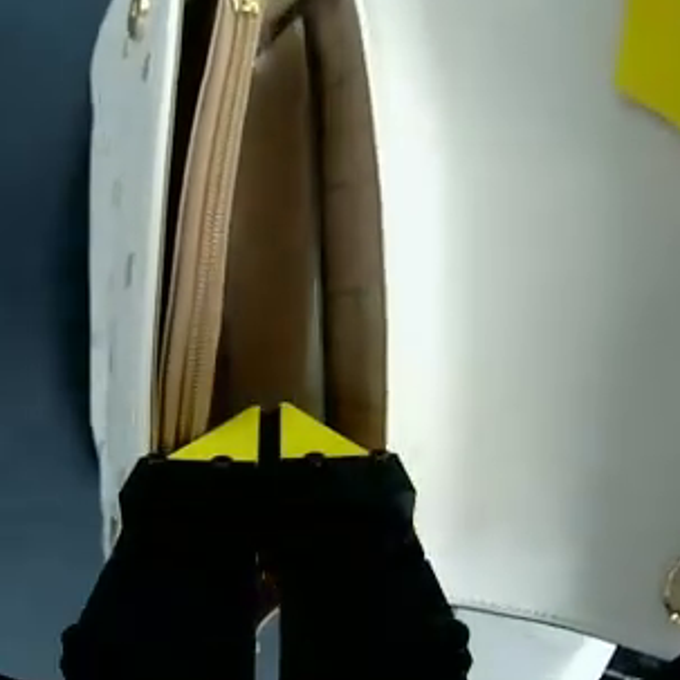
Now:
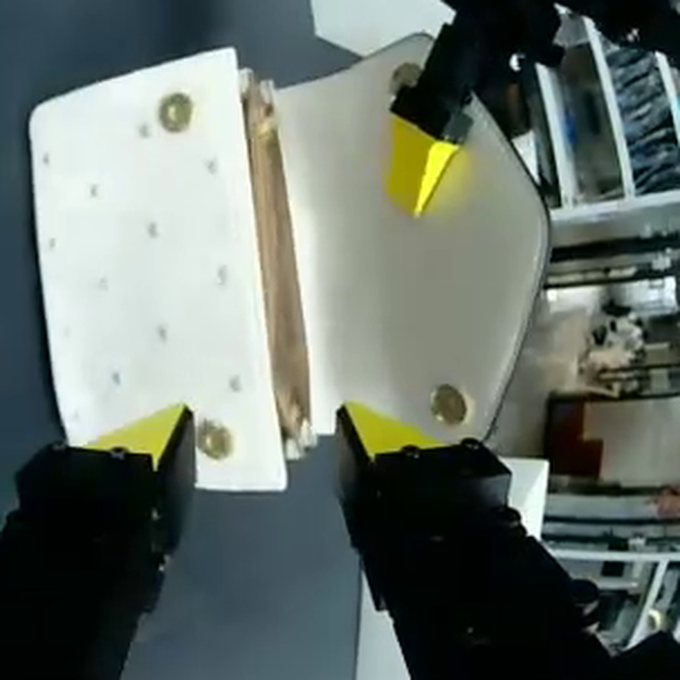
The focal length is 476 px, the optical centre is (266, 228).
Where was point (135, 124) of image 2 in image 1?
moved
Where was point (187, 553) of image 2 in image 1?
hidden
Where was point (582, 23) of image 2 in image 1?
out of view
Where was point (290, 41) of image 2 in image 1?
hidden
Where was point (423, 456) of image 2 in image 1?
on the gripper
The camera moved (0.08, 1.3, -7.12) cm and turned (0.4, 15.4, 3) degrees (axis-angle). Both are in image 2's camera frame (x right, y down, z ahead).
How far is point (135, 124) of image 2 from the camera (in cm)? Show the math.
Match in image 1: it moved, so can't triangulate
Depth by eye ≈ 21.6 cm
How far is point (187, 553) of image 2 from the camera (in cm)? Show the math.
Match in image 1: hidden, so can't triangulate
Depth by eye ≈ 28.1 cm
